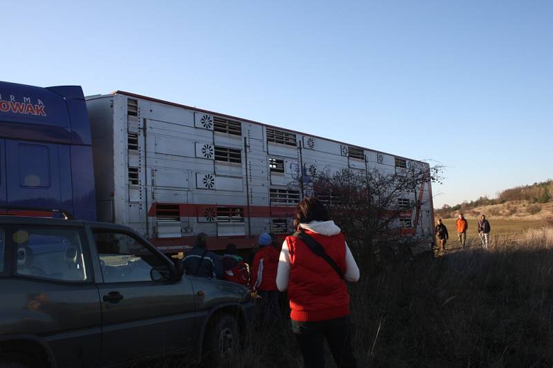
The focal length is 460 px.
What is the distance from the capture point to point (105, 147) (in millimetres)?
7688

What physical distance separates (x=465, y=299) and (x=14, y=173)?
7.01 meters

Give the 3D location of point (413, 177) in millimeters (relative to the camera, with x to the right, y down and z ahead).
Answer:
(2849, -144, 9547)

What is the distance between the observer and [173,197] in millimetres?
8211

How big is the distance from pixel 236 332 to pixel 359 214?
4.31 meters

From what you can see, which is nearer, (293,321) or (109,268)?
(293,321)

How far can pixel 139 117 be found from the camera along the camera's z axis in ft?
25.9

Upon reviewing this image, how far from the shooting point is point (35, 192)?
6.44 meters

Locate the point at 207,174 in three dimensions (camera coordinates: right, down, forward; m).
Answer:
(-1.35, -0.19, 8.91)

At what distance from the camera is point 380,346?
5.43 m

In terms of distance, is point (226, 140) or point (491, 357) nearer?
point (491, 357)

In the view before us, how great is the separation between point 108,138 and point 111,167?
1.68 ft

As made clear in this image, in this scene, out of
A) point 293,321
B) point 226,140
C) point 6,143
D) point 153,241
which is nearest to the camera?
point 293,321

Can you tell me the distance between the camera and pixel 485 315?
6.54m

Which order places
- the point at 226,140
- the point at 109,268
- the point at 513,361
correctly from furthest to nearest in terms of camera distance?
the point at 226,140 > the point at 513,361 > the point at 109,268

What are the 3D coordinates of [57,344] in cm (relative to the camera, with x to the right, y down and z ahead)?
(-166, 121, 348)

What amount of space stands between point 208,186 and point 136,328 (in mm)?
4946

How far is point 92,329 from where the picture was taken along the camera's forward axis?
3.74 m

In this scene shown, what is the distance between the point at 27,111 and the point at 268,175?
5.09 metres

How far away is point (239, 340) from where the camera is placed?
16.7 ft

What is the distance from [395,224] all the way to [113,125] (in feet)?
18.5

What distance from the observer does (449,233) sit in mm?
43031

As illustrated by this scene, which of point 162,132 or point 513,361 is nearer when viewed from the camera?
point 513,361
